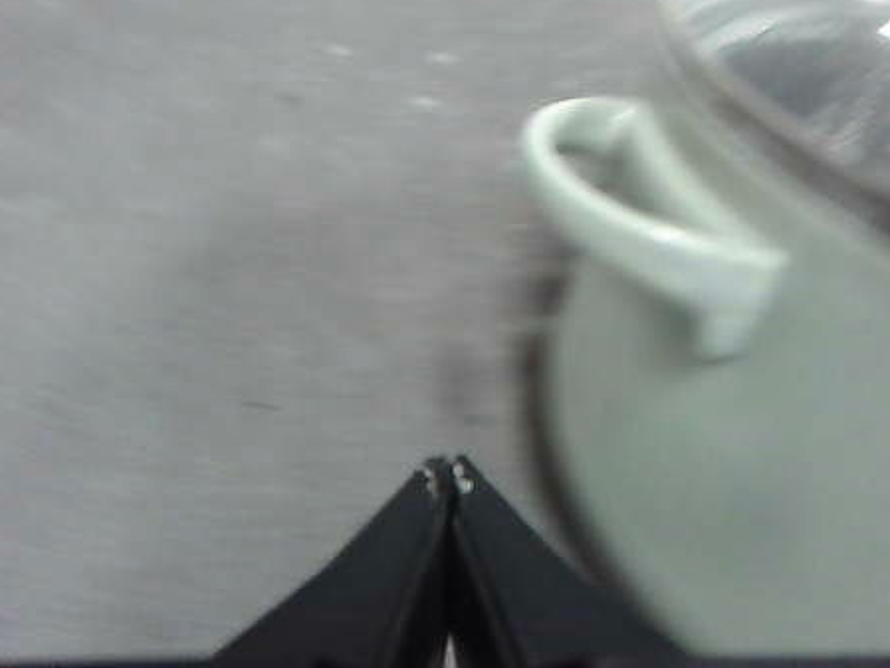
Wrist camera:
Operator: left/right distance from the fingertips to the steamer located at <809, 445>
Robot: 72 mm right, more or less.
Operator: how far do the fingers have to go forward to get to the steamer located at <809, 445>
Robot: 43 mm forward.
